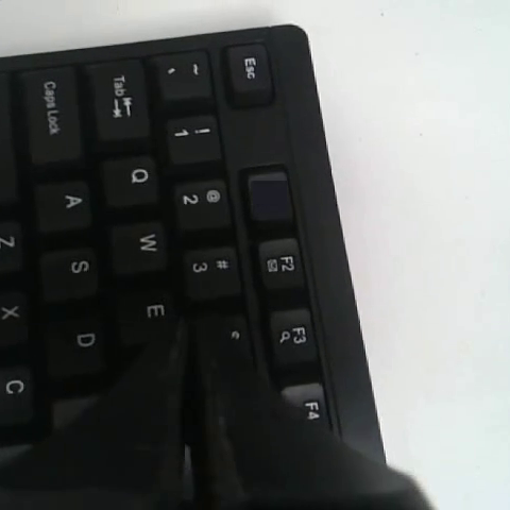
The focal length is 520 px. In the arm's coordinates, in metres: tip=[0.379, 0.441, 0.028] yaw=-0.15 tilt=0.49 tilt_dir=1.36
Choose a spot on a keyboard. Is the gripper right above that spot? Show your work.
Keyboard: at (51, 206)
Going straight down, the gripper lands at: (186, 371)
Error right in the image ≈ -0.037 m
Error up in the image ≈ 0.043 m
Image right, in the arm's axes = (cos(yaw), sin(yaw)) = (cos(-0.15), sin(-0.15)) = (0.989, -0.149)
Image up, in the arm's axes = (-sin(yaw), cos(yaw)) = (0.149, 0.989)
Move = error right × image right + error up × image up = -0.037 × (0.989, -0.149) + 0.043 × (0.149, 0.989) = (-0.030, 0.048) m
New position = tip + move = (0.379, 0.441) + (-0.030, 0.048) = (0.349, 0.489) m
Distance to move = √((-0.030)² + 0.048²) = 0.057 m
Lined up (within 0.02 m)? 0.057 ≥ 0.02, so no
